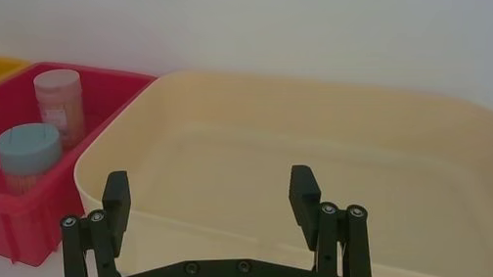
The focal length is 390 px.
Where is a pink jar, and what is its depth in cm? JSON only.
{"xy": [59, 86], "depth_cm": 41.0}
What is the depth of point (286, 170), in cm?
41.1
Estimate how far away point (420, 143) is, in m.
0.413
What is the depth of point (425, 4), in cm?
37.3
